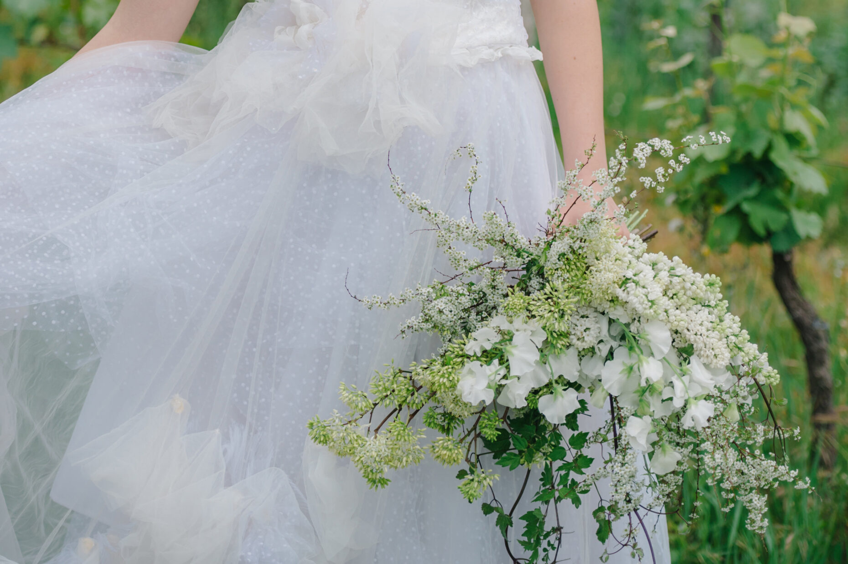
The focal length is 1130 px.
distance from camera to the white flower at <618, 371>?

The camera is 47.4 in from the white flower at <618, 371>.

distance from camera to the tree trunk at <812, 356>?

The camera is 79.1 in from the tree trunk at <812, 356>.

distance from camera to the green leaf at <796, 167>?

The camera is 79.1 in from the green leaf at <796, 167>.

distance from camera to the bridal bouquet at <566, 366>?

The camera is 48.4 in from the bridal bouquet at <566, 366>.

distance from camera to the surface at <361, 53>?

The camera is 52.1 in from the surface at <361, 53>.

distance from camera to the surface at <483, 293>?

The camera is 50.1 in from the surface at <483, 293>.

